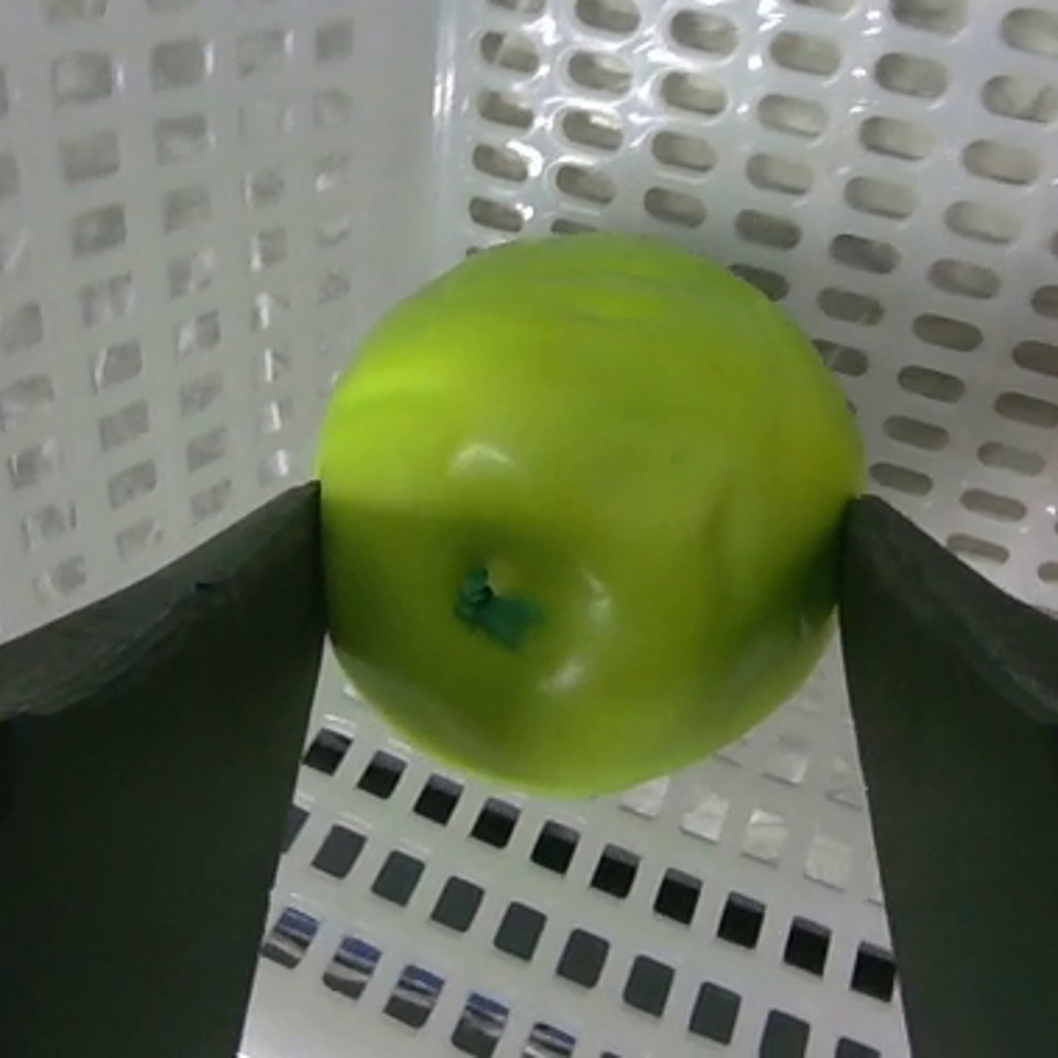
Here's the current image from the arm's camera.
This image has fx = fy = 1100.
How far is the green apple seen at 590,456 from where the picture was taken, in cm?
Around 12.2cm.

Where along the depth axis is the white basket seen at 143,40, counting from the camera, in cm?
Around 14.1cm.

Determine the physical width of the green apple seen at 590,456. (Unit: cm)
Around 6.4cm.

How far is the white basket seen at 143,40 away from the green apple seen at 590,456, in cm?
Around 8.1cm.

